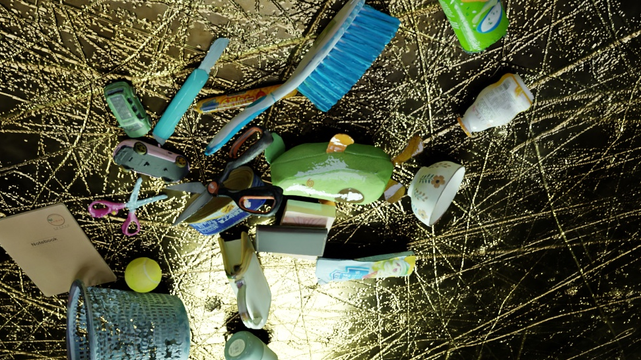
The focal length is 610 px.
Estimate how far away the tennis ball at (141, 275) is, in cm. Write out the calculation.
Edges: (124, 275), (162, 275)
Actual span across the view: about 6.9 cm
Span in the image = 162 - 124 = 38 px
Depth = focal length * actual span / span in the image = 610 * 6.9 / 38 = 110.8 cm
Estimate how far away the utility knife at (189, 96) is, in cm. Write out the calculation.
Edges: (224, 37), (156, 140)
Actual span across the view: about 17.9 cm
Span in the image = sqrt((224 - 156)^2 + (140 - 37)^2) = 123 px
Depth = focal length * actual span / span in the image = 610 * 17.9 / 123 = 88.8 cm
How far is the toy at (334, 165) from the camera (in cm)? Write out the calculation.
Edges: (266, 149), (419, 153)
Actual span across the view: about 24.3 cm
Span in the image = sqrt((419 - 266)^2 + (153 - 149)^2) = 153 px
Depth = focal length * actual span / span in the image = 610 * 24.3 / 153 = 96.9 cm
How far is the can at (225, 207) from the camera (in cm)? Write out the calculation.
Edges: (258, 176), (202, 234)
Actual span across the view: about 13.3 cm
Span in the image = sqrt((258 - 202)^2 + (234 - 176)^2) = 81 px
Depth = focal length * actual span / span in the image = 610 * 13.3 / 81 = 100.2 cm
